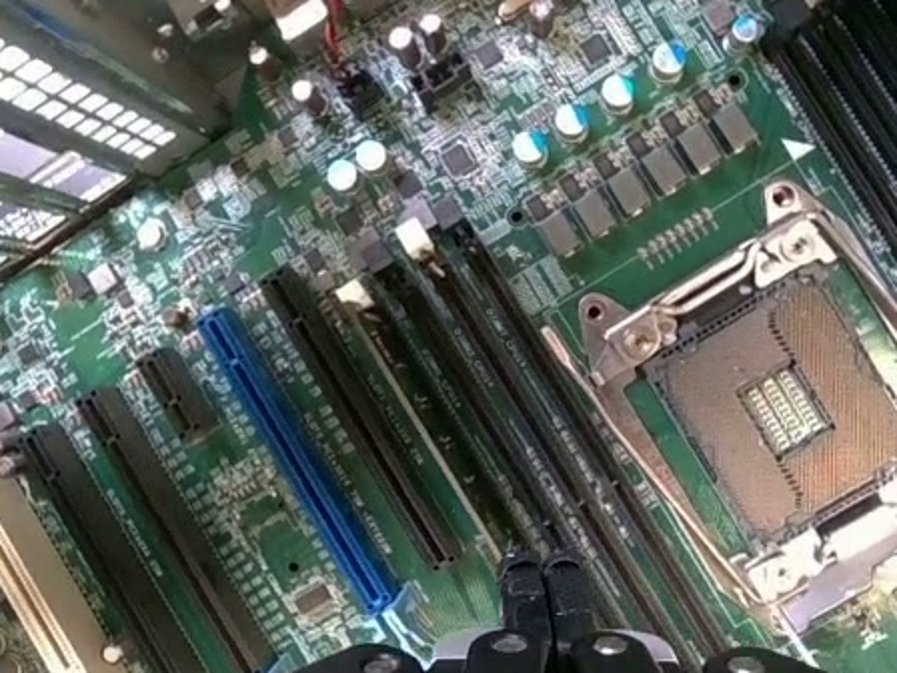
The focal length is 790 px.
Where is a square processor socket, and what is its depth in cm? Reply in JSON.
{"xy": [775, 391], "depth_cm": 20.2}
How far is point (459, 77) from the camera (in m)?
0.201
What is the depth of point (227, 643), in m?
0.208
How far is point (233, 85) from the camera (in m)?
0.216
